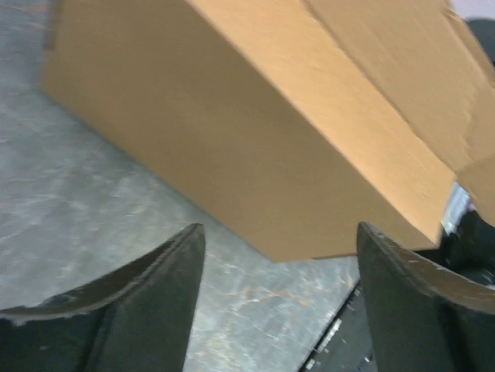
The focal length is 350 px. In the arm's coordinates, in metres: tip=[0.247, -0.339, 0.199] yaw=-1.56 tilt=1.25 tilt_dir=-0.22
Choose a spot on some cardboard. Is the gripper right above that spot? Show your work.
Cardboard: at (313, 115)
Where the gripper would land: (154, 261)
Gap right in the picture: about 0.021 m
Gap up in the picture: about 0.060 m
Picture right, in the arm's axes = (cos(yaw), sin(yaw)) = (cos(-1.56), sin(-1.56)) = (0.011, -1.000)
Picture up, in the arm's axes = (-sin(yaw), cos(yaw)) = (1.000, 0.011)
Move = gap right * picture right + gap up * picture up = 0.021 * (0.011, -1.000) + 0.060 * (1.000, 0.011) = (0.060, -0.020) m
Target = tip + move = (0.247, -0.339) + (0.060, -0.020) = (0.307, -0.359) m
Length of the move = sqrt(0.060^2 + (-0.020)^2) = 0.063 m
Lined up (within 0.02 m)? 0.063 >= 0.02, so no
